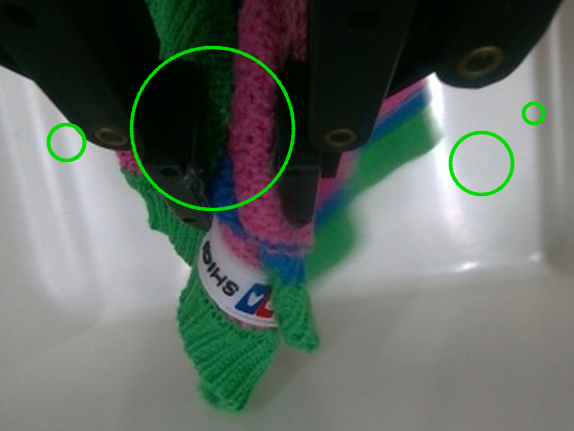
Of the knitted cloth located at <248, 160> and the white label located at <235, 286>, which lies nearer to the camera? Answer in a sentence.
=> The knitted cloth is closer to the camera.
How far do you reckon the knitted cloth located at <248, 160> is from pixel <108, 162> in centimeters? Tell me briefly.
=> Roughly 12.9 cm in a straight line.
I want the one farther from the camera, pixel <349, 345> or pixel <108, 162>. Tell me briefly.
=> Pixel <108, 162>.
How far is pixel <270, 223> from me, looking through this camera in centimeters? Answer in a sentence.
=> It's roughly 9.2 cm from the lens.
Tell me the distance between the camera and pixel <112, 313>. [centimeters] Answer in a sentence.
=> I'd estimate 19.7 cm.
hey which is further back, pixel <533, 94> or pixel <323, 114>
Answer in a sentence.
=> Pixel <533, 94> is deeper.
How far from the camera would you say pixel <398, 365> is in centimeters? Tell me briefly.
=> Close to 13.3 cm.
